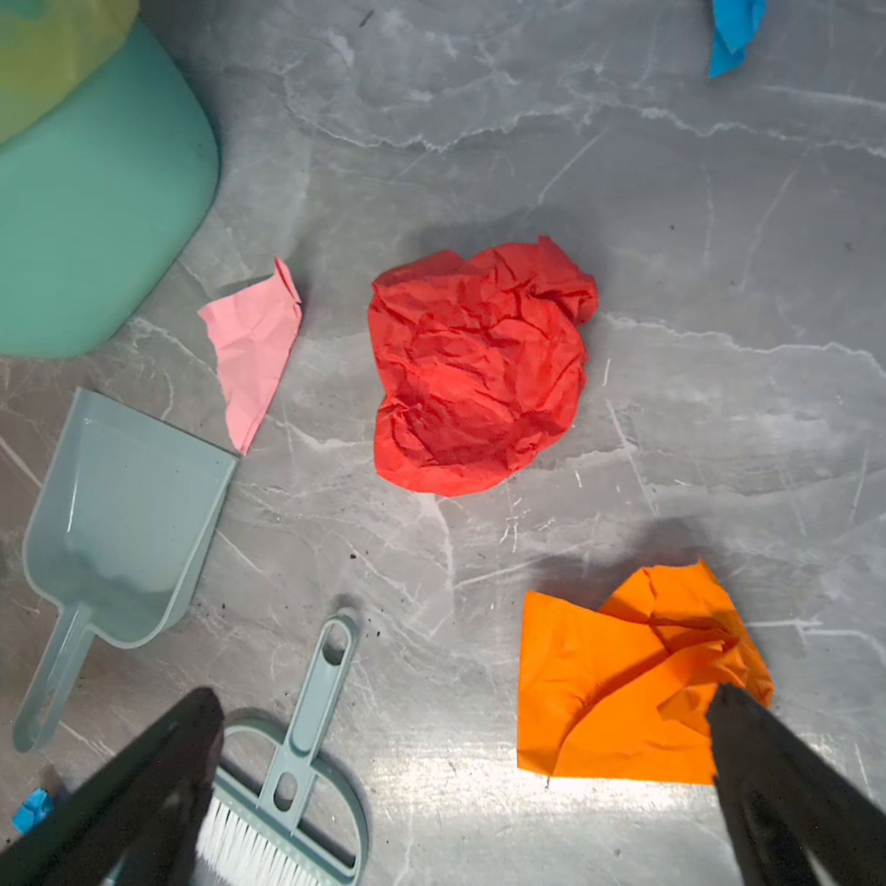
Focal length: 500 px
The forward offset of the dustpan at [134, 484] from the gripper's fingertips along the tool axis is 203mm.
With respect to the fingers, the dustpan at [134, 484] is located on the left.
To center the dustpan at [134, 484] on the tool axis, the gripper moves 203mm to the left and 82mm down.
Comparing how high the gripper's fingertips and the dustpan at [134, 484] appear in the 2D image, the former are lower.
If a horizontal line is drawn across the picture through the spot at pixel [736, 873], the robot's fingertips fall above it.
